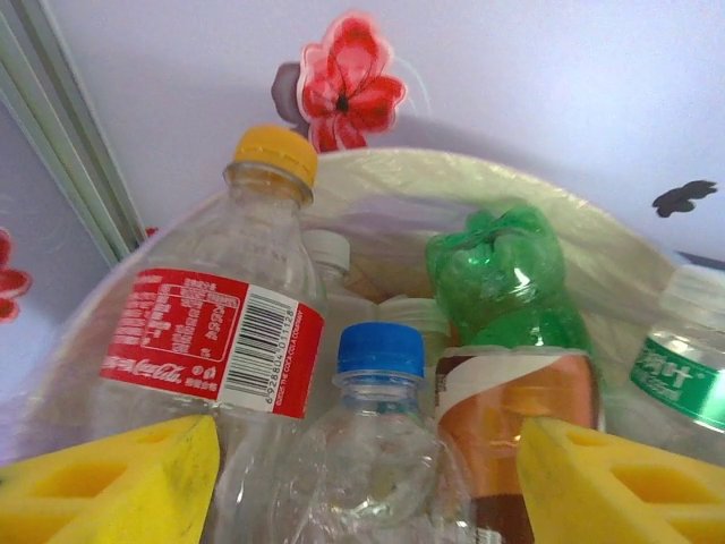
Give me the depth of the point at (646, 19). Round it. 23 centimeters.
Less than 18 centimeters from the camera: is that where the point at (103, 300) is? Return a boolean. True
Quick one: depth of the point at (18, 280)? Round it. 34 centimeters.
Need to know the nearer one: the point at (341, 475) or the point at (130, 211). The point at (341, 475).
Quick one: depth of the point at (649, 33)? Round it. 24 centimeters.
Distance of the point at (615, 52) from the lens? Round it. 25 centimeters.
